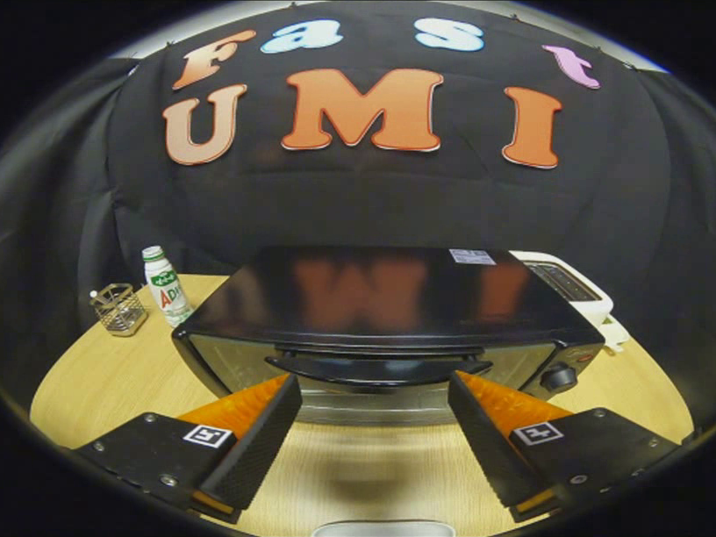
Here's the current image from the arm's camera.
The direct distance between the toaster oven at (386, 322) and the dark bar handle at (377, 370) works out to 1.5 inches.
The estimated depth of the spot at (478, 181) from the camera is 22.3 inches.
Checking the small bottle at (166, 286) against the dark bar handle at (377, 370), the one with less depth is the dark bar handle.
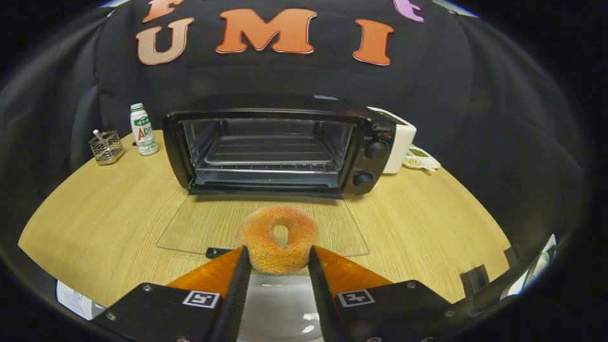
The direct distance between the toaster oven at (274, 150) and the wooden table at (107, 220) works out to 15.5 inches.
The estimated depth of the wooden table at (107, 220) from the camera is 7.3 inches.
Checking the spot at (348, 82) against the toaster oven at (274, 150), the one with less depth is the toaster oven at (274, 150).
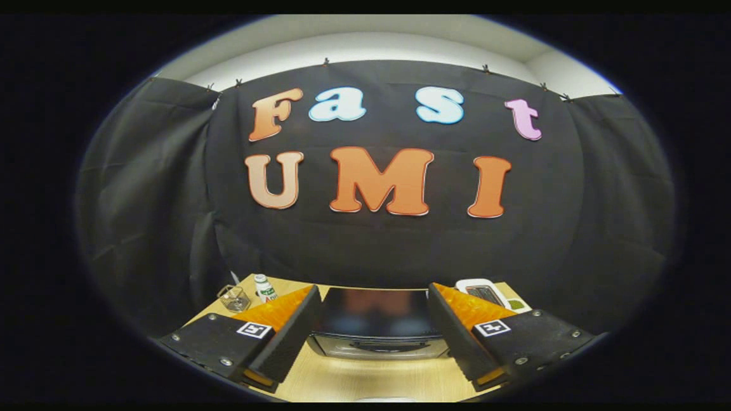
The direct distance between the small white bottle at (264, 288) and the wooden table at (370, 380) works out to 16.8 inches.
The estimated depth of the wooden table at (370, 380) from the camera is 11.1 inches.
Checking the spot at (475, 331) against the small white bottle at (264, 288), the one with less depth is the spot at (475, 331).
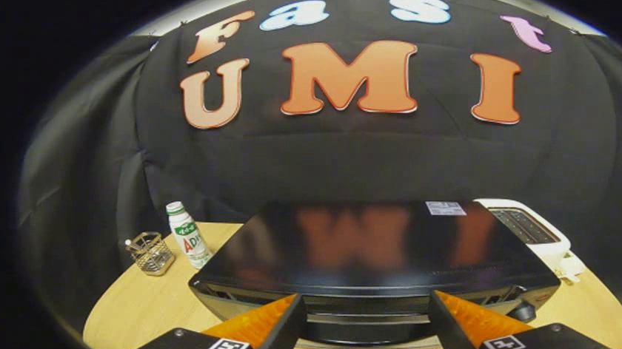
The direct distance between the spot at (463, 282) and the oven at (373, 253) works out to 3.5 inches.
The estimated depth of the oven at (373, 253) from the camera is 7.0 inches.
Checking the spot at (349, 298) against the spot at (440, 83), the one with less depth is the spot at (349, 298).
